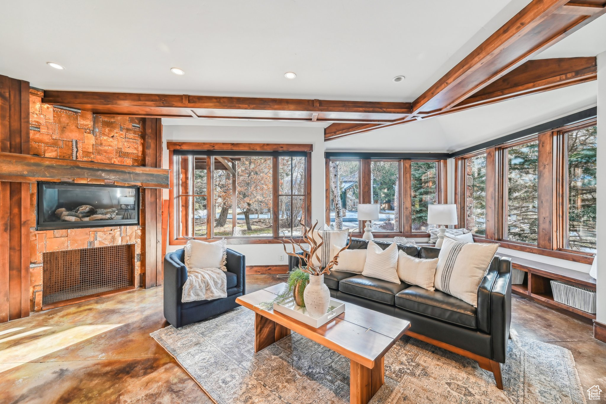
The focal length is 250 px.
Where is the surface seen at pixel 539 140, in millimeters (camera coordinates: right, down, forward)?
(3377, -874, 3529)

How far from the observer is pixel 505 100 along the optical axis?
286 cm

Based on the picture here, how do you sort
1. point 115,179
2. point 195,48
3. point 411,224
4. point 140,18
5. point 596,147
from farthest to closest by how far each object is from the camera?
point 411,224 → point 115,179 → point 596,147 → point 195,48 → point 140,18

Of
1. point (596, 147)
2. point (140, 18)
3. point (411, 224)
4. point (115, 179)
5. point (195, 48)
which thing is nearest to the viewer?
point (140, 18)

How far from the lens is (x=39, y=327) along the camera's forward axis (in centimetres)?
262

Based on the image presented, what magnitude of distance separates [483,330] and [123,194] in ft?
14.8

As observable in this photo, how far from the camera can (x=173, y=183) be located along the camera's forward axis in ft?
14.8

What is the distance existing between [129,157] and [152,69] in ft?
6.02

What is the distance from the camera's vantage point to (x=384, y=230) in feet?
17.4

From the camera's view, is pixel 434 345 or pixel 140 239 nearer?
pixel 434 345

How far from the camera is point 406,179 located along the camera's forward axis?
5258 millimetres

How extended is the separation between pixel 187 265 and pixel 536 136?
5169 millimetres

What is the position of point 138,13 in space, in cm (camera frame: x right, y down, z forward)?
(-116, -133, 175)

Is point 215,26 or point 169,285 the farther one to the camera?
point 169,285

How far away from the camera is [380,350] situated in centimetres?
149

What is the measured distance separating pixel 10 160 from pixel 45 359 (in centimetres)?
212

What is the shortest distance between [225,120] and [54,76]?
200 cm

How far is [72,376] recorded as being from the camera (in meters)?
1.90

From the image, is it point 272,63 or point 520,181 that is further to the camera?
point 520,181

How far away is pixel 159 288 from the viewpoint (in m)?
3.88

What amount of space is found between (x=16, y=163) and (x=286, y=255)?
3723 millimetres

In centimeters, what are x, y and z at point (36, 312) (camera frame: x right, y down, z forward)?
(-319, 133, 296)

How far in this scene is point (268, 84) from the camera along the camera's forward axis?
2.82m
